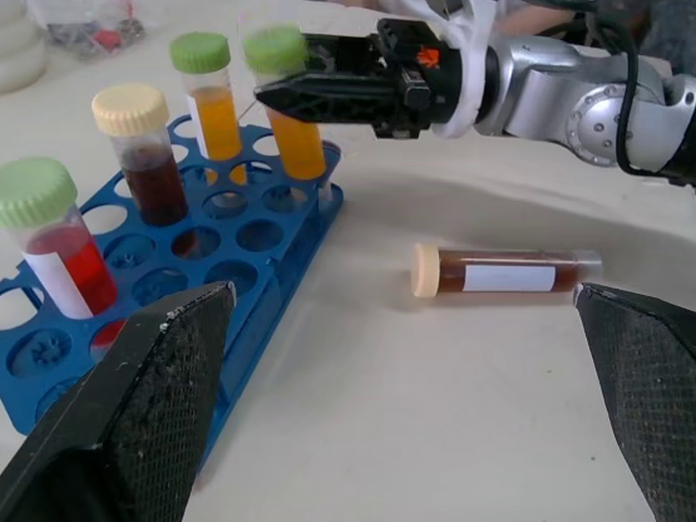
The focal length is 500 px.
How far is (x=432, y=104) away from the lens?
0.270 metres

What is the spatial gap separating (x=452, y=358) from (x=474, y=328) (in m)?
0.027

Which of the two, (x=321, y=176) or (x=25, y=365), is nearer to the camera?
(x=25, y=365)

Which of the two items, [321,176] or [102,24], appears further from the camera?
[102,24]

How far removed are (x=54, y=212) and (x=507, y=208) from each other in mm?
297

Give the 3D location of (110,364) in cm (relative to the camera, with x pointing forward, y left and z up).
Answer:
(6.7, 3.1, -1.4)

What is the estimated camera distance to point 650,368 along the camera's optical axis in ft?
0.248

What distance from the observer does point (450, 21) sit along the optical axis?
0.269 m

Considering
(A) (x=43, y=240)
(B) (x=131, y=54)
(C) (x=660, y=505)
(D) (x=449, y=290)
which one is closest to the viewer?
(C) (x=660, y=505)

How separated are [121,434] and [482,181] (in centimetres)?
37.6

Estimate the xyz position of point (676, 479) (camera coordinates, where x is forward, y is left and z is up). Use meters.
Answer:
(0.069, -0.047, -0.031)

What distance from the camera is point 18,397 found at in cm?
22.1

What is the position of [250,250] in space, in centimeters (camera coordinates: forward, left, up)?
(29.2, 5.7, 0.6)

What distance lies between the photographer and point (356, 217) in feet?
1.203

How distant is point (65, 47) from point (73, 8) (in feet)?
0.194

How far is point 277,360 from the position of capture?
0.282 m

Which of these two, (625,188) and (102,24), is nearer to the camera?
(625,188)

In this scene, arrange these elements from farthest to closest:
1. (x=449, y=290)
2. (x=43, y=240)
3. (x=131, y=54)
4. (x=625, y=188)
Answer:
1. (x=131, y=54)
2. (x=625, y=188)
3. (x=449, y=290)
4. (x=43, y=240)

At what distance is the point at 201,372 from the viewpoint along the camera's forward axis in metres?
0.082

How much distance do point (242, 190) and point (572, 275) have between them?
211mm

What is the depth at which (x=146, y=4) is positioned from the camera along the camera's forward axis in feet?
2.095

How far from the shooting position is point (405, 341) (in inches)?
11.50

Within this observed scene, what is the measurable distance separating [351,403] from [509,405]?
8.4cm
